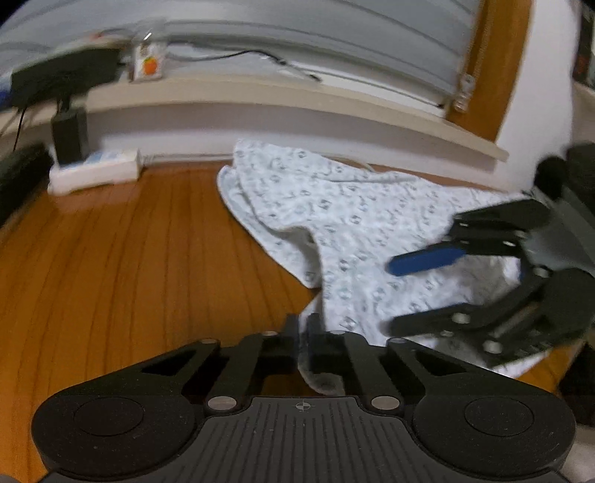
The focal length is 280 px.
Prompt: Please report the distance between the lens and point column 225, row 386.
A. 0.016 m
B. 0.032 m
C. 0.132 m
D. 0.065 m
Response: D

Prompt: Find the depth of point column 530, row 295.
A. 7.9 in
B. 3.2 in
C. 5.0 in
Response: C

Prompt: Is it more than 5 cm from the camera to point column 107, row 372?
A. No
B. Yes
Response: B

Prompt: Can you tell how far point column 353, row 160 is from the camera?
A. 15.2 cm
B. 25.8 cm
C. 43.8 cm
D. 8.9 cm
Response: C

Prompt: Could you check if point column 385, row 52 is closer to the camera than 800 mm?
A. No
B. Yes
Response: B

